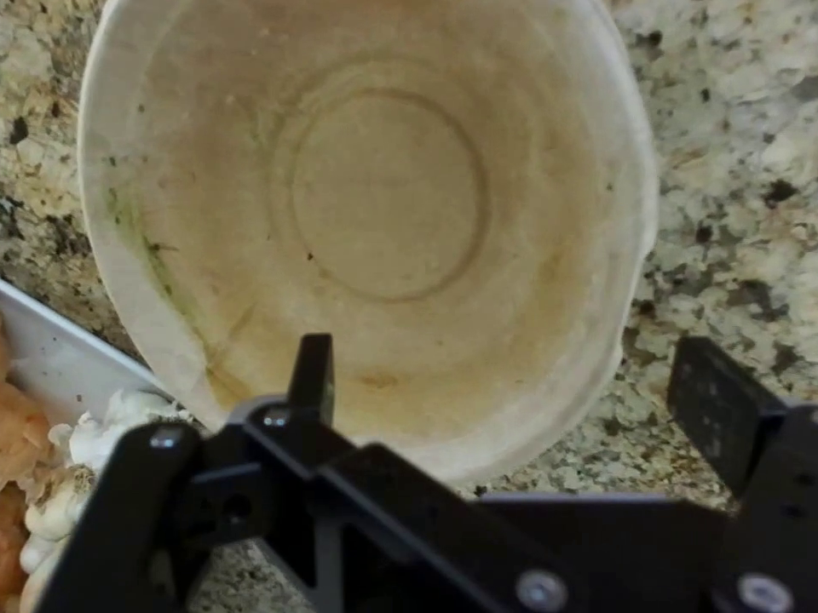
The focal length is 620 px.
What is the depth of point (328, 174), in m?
0.27
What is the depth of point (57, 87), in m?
0.31
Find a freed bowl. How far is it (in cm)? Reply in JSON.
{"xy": [371, 167], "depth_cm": 26.3}
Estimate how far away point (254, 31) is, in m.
0.24
